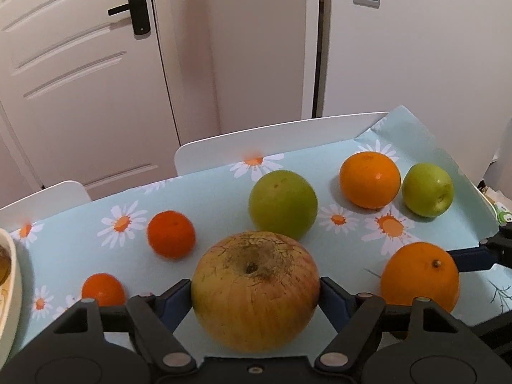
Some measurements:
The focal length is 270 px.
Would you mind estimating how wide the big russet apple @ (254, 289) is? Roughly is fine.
It measures about 6 cm.
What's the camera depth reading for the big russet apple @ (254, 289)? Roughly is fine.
Roughly 12 cm from the viewpoint.
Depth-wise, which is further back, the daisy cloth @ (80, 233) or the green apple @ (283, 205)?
The daisy cloth, by depth.
